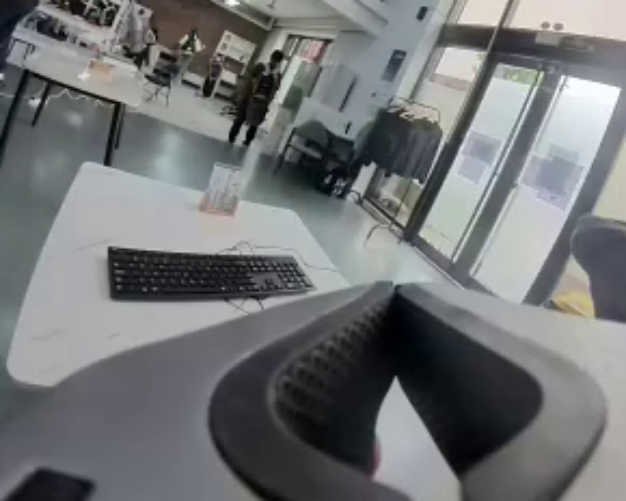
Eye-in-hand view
The spot at 253,186 is further than the keyboard located at 206,275 by how much (m)?
2.78
which is nearer, the spot at 419,68 or the spot at 311,325
spot at 311,325
Of the spot at 93,106 and the spot at 318,24, is the latter farther from the camera? True or false?
True.
From where this photo was taken, how far away is the spot at 387,16 (m)?
3.74
What is the depth value of the spot at 542,279 (m)?
2.47
